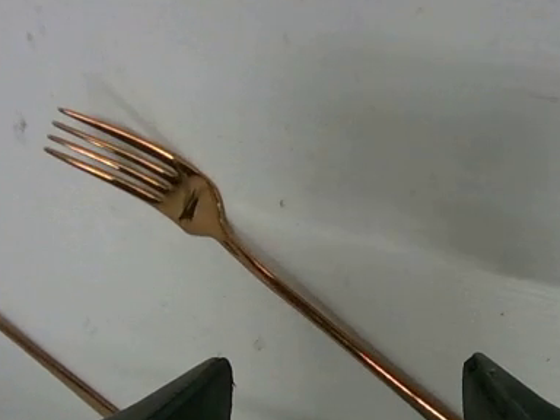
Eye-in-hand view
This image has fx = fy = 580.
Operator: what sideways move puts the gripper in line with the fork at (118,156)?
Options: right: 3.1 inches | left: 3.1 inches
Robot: left: 3.1 inches
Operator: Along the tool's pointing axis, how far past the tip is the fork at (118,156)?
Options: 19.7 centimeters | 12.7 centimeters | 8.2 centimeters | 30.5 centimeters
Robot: 8.2 centimeters
